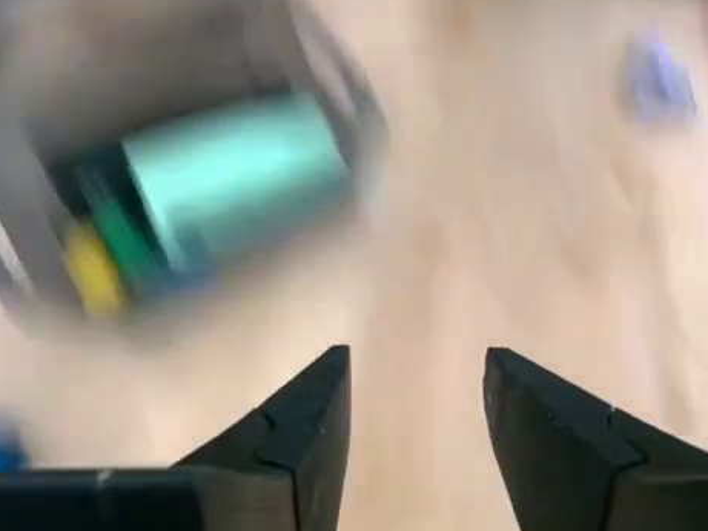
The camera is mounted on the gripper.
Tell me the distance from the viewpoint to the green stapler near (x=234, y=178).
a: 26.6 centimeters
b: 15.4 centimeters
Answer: a
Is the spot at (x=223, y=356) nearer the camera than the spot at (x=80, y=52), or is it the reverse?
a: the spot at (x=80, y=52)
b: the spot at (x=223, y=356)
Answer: b
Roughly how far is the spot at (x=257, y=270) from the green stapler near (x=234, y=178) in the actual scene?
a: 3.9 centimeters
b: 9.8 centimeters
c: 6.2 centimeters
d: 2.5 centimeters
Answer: c
